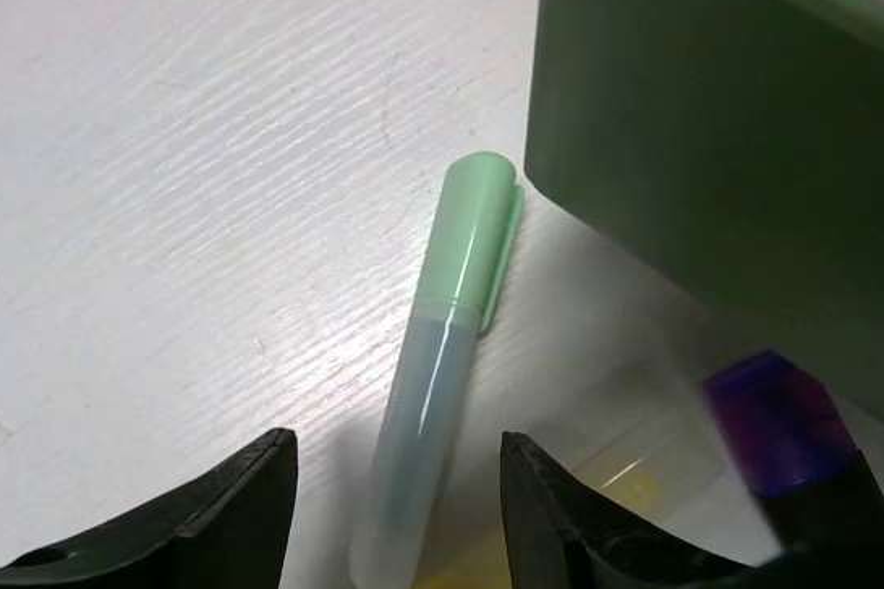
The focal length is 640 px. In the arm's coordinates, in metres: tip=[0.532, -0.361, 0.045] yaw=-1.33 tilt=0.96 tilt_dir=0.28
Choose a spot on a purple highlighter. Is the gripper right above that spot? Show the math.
Purple highlighter: at (807, 473)
Where the gripper would land: (401, 444)
Offset right in the image: about 0.099 m
Offset up in the image: about -0.007 m
Image right, in the arm's axes = (cos(yaw), sin(yaw)) = (cos(-1.33), sin(-1.33)) = (0.238, -0.971)
Image up, in the arm's axes = (-sin(yaw), cos(yaw)) = (0.971, 0.238)
Move = offset right * image right + offset up * image up = 0.099 * (0.238, -0.971) + (-0.007) * (0.971, 0.238) = (0.017, -0.098) m
Goal = tip + move = (0.532, -0.361) + (0.017, -0.098) = (0.549, -0.459) m
Distance to move = sqrt(0.017^2 + (-0.098)^2) = 0.099 m
Lined up (within 0.02 m)? 0.099 >= 0.02, so no
